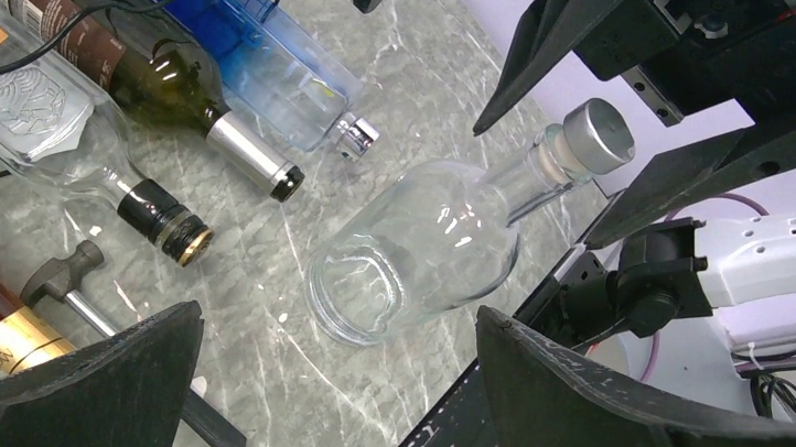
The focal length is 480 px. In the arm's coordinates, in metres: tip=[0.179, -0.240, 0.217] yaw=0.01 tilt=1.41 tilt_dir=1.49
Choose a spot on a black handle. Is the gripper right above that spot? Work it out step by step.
Black handle: at (207, 422)
Spot straight below the gripper: (192, 415)
Error right in the image ≈ 0.008 m
Error up in the image ≈ -0.005 m
Image right, in the arm's axes = (cos(yaw), sin(yaw)) = (cos(0.01), sin(0.01)) = (1.000, 0.010)
Image up, in the arm's axes = (-sin(yaw), cos(yaw)) = (-0.010, 1.000)
Move = error right × image right + error up × image up = 0.008 × (1.000, 0.010) + (-0.005) × (-0.010, 1.000) = (0.008, -0.005) m
New position = tip + move = (0.179, -0.240) + (0.008, -0.005) = (0.187, -0.245) m
Length of the move = √(0.008² + (-0.005)²) = 0.009 m
Lined up (within 0.02 m)? 0.009 < 0.02, so yes
